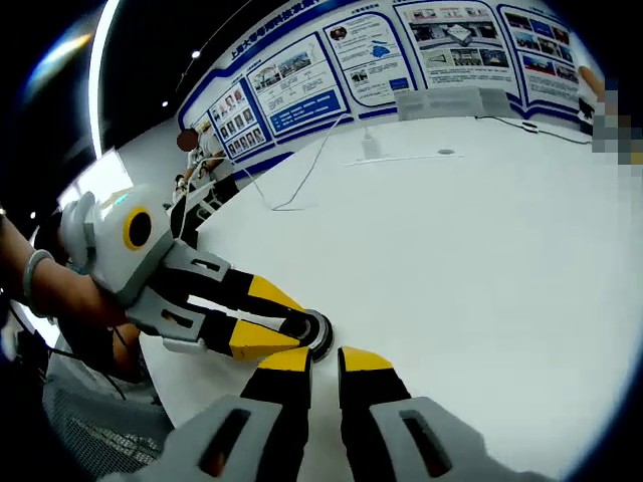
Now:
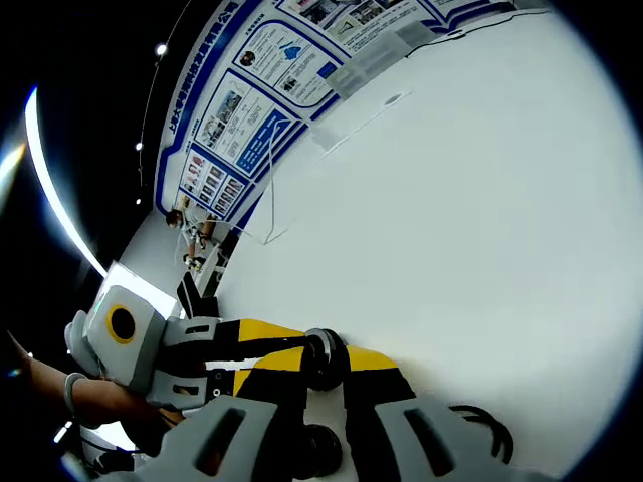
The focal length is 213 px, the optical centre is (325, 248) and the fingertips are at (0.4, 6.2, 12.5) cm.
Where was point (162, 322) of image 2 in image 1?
[170, 241]
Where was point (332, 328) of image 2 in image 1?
[328, 318]
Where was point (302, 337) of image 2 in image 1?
[302, 313]
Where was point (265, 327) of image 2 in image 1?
[275, 292]
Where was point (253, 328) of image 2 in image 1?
[265, 288]
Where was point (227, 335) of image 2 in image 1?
[236, 283]
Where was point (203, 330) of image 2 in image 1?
[212, 268]
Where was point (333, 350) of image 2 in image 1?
[327, 335]
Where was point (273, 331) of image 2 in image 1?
[281, 298]
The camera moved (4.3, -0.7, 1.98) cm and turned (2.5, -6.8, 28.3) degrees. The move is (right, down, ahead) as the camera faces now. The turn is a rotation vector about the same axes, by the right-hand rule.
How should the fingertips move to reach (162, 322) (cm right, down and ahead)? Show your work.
Same point in image 1: (170, 241)
Lens distortion: too large to triangulate
Depth by eye: about 13.5 cm
Right of the camera: about -14.0 cm
Down from the camera: about 6.4 cm
From the fingertips = (right, down, depth) - fingertips = (-14.0, 6.4, 13.5) - (0.4, 6.2, 12.5) = (-14.4, 0.2, 1.0) cm
Between the fingers? no
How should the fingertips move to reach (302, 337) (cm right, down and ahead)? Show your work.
Same point in image 1: (302, 313)
Lens distortion: small
Without the rotation = (302, 313) rotated by (-2.5, 6.8, -28.3) degrees = (363, 320)
Shift in x = 363 - 302 = 61 px
Pixels from centre = 363 - 325 = 38 px
Depth = (focal length * move right - pixels from centre * move ahead) / shift = (213 * 4.3 - 38 * 1.98) / 61 = (915.9 - 75.24) / 61 = 840.66 / 61 = 13.8 cm
Right of the camera: about -1.6 cm
Down from the camera: about 6.2 cm
From the fingertips = (right, down, depth) - fingertips = (-1.6, 6.2, 13.8) - (0.4, 6.2, 12.5) = (-2.0, 0.0, 1.3) cm
Between the fingers? maybe
